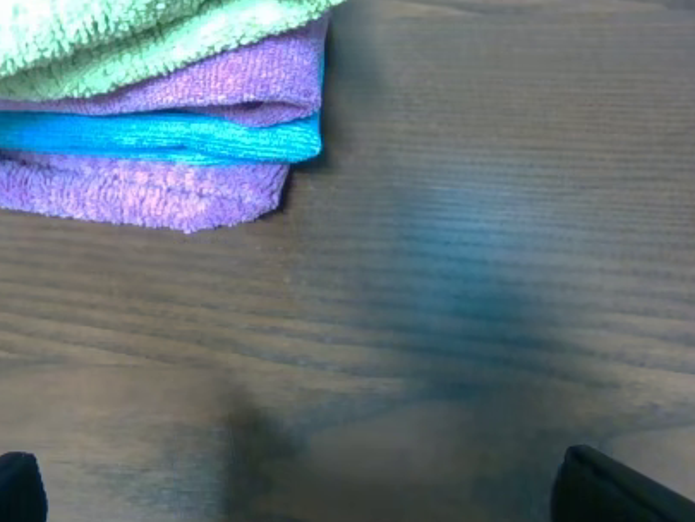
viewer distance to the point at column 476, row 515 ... 163 millimeters
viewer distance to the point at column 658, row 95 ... 244 millimeters
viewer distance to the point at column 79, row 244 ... 211 millimeters
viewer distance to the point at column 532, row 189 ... 221 millimeters
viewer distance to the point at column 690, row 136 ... 233 millimeters
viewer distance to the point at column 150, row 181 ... 205 millimeters
